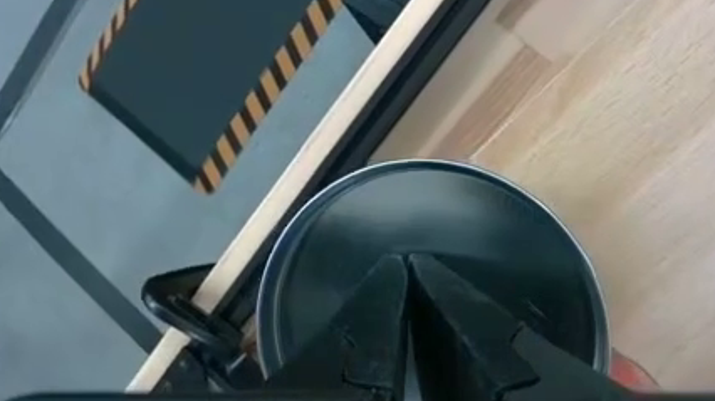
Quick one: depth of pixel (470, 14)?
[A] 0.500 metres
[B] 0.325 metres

[B]

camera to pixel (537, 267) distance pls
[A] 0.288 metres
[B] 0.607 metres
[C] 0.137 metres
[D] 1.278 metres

[C]

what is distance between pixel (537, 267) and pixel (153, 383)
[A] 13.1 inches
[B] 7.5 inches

[A]

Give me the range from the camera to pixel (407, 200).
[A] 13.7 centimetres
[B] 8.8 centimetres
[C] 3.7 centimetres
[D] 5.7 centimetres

[A]

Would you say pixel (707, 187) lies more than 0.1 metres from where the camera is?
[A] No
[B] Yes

[B]

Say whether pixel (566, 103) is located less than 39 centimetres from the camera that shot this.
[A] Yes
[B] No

[A]

